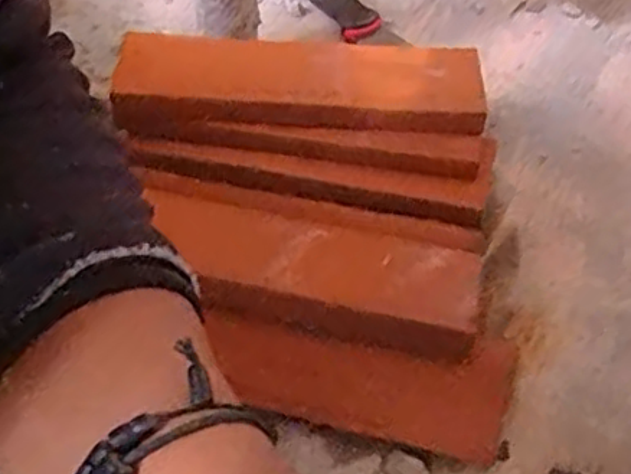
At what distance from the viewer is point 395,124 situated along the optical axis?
0.522 metres

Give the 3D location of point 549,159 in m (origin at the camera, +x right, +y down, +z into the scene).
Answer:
(0.169, -0.056, 0.597)

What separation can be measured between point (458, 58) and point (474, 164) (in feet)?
0.248

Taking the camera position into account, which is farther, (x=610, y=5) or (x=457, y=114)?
(x=610, y=5)

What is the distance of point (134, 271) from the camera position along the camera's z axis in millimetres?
226

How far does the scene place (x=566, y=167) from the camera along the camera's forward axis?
0.591m

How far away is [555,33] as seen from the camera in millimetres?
683

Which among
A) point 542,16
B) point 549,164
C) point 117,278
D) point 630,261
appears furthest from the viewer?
point 542,16

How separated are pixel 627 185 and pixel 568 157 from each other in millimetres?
47

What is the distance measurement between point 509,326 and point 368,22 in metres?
0.288

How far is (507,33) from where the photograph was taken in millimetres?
670

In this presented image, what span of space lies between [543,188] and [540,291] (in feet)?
0.305

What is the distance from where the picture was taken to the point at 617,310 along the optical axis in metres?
0.512

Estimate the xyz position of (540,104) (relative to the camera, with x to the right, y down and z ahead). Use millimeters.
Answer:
(171, -100, 625)

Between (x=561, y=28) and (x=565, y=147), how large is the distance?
14.1 cm

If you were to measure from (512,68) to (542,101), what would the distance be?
0.040 m

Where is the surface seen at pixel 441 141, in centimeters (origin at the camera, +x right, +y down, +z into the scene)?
(7.8, -5.9, 51.4)

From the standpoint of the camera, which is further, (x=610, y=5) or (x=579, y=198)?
(x=610, y=5)

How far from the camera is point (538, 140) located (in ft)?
1.986

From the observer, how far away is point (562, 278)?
0.531 m

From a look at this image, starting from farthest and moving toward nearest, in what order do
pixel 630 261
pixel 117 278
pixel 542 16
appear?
pixel 542 16
pixel 630 261
pixel 117 278

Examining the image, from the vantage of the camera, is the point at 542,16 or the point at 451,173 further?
the point at 542,16

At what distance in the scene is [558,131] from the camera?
0.607 metres
